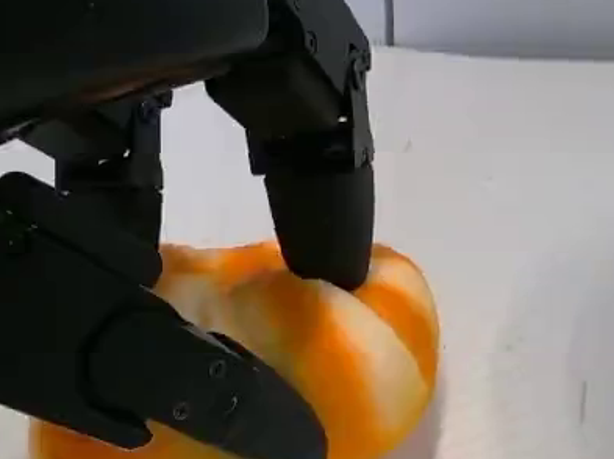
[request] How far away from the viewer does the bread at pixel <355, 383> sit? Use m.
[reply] Approximately 0.146 m.
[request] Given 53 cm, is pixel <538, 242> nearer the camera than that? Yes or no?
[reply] Yes.
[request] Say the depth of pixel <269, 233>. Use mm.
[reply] Approximately 286 mm.
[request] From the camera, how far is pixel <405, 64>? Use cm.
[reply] Approximately 46.4 cm.
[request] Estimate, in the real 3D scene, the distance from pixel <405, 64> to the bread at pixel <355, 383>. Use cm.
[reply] Approximately 36.2 cm.
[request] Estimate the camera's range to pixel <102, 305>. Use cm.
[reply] Approximately 8.7 cm.
